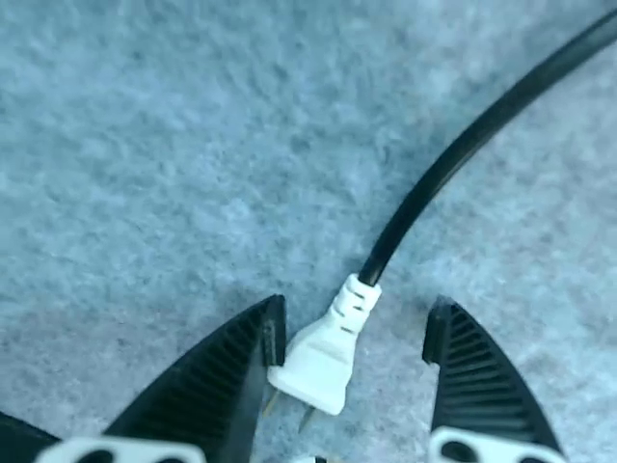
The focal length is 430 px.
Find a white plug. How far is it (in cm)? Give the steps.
Pixel: (315, 371)
Edge pixels: (300, 399), (358, 280)
Size in pixels = sqrt((358 - 300)^2 + (399 - 280)^2) = 132 px
Real size ≈ 3.7 cm
Depth = focal length * real size / size in pixels = 430 * 3.7 / 132 = 12.1 cm
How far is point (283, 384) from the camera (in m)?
0.117
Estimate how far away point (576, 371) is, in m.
0.135
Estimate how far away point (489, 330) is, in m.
0.128
